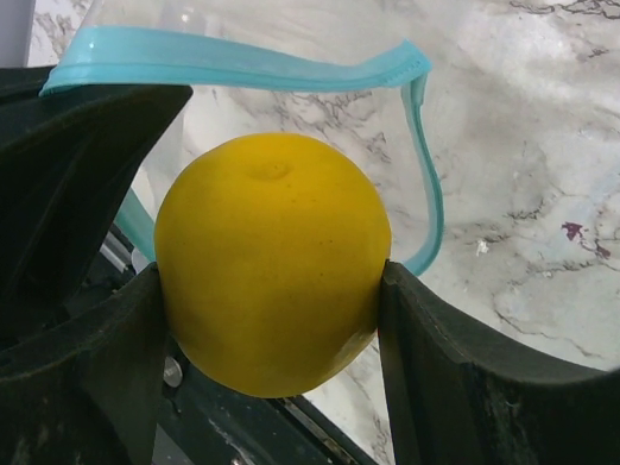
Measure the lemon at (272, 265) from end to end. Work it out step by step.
True size ≈ 7.5 cm
Edges: (272, 133), (272, 396)
Apparent size = 396 - 133 = 263 px
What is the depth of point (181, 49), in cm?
10.7
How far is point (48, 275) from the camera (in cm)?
13.3
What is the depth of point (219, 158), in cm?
13.2
